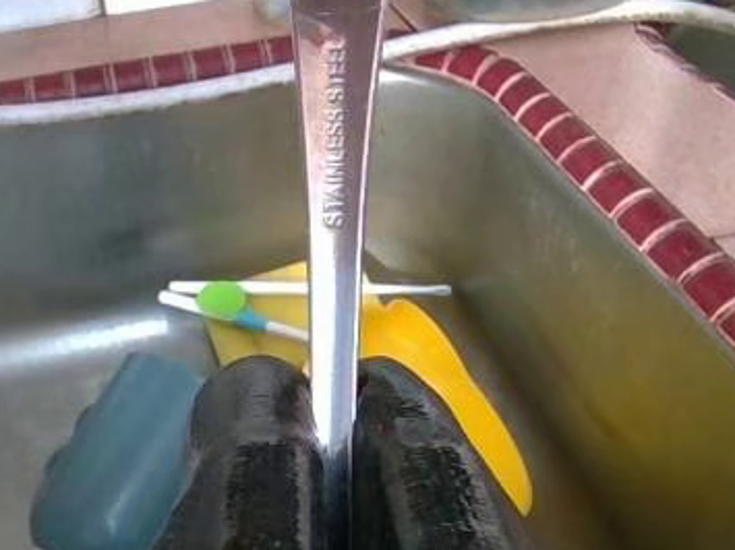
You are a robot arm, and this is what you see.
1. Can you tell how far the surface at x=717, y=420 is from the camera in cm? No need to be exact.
28cm
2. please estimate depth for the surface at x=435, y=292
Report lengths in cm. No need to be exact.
46cm
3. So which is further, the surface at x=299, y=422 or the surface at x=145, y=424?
The surface at x=145, y=424
